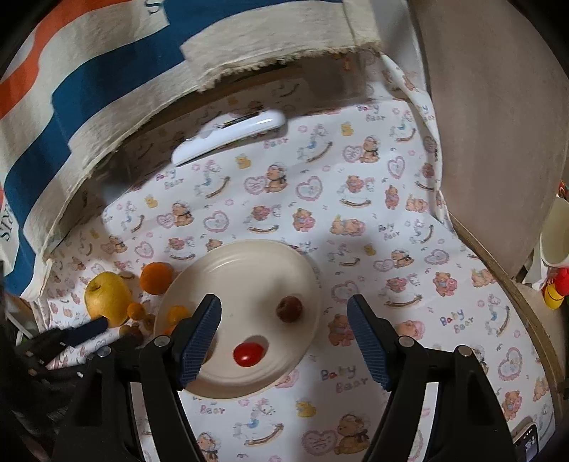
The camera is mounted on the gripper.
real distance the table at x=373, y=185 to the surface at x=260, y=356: 24.7 centimetres
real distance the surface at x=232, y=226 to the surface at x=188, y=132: 17.9 centimetres
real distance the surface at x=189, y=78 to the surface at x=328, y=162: 21.6 centimetres
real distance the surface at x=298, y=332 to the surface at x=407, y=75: 34.4 centimetres
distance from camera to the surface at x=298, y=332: 19.0 centimetres
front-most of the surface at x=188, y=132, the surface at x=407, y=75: The surface at x=407, y=75
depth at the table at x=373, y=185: 27.1 centimetres
